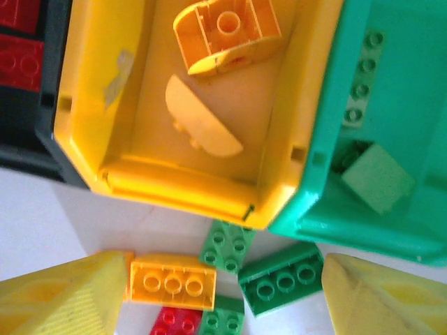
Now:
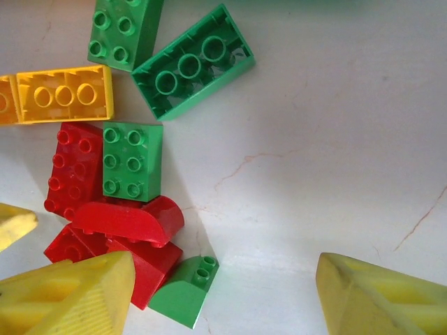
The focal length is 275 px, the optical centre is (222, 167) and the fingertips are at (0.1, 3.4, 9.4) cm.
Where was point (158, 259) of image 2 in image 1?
out of view
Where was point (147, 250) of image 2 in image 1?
out of view
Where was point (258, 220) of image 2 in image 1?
out of view
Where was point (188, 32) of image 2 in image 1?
[290, 261]
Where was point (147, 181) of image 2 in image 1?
out of view
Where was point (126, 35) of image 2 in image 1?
[239, 254]
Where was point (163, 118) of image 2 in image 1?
[259, 315]
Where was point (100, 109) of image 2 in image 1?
[206, 300]
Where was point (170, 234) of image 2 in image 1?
out of view
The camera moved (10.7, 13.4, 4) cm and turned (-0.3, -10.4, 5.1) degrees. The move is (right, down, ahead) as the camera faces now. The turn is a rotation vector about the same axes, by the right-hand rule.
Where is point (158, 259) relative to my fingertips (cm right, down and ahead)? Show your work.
Match in image 1: out of view, so can't triangulate
Depth ≈ 16.9 cm
Right of the camera = (x - centre x) · depth / focal length = (158 - 222) · 16.9 / 275 = -3.9 cm
Down from the camera = (y - centre y) · depth / focal length = (259 - 167) · 16.9 / 275 = 5.7 cm
From the fingertips = (right, down, depth) - fingertips = (-3.9, 5.7, 16.9) - (0.1, 3.4, 9.4) = (-4.0, 2.3, 7.5) cm
Between the fingers? no
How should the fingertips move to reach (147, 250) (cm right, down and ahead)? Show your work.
Match in image 1: out of view, so can't triangulate
Depth ≈ 17.1 cm
Right of the camera = (x - centre x) · depth / focal length = (147 - 222) · 17.1 / 275 = -4.7 cm
Down from the camera = (y - centre y) · depth / focal length = (250 - 167) · 17.1 / 275 = 5.2 cm
From the fingertips = (right, down, depth) - fingertips = (-4.7, 5.2, 17.1) - (0.1, 3.4, 9.4) = (-4.8, 1.8, 7.7) cm
Between the fingers? no
